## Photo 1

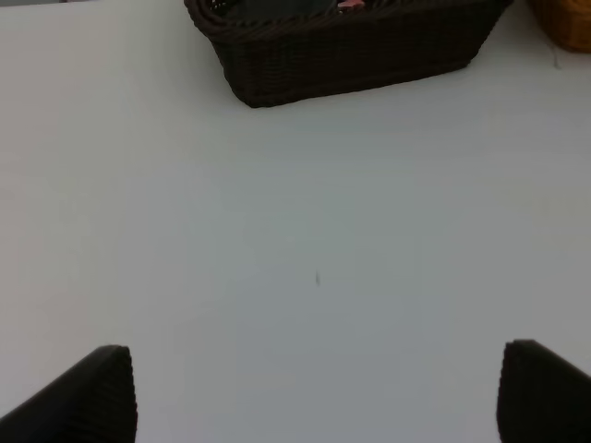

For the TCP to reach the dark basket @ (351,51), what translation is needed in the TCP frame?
right: 42 mm, up: 25 mm, forward: 392 mm
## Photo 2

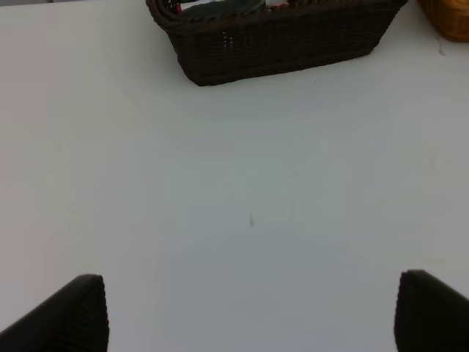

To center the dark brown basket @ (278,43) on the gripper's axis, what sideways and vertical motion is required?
right: 42 mm, up: 21 mm
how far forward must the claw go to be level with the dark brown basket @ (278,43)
approximately 395 mm
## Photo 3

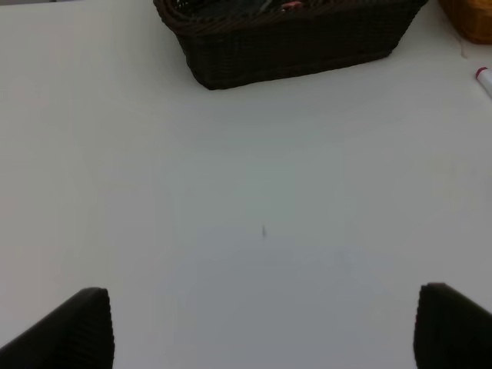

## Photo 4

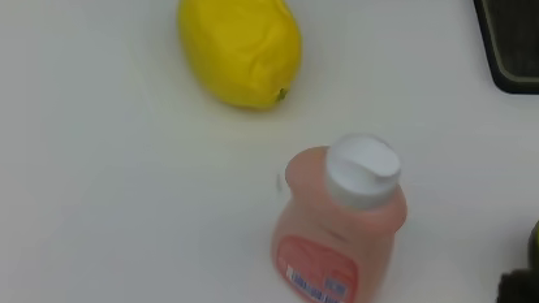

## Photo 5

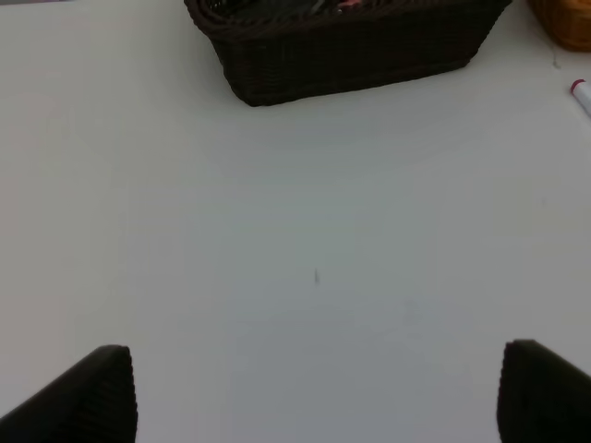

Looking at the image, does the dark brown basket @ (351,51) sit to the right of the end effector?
yes
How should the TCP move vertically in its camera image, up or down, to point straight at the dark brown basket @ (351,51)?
up
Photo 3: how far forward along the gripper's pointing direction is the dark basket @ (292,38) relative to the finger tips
approximately 388 mm
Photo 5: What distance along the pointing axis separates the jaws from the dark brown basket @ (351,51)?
approximately 393 mm
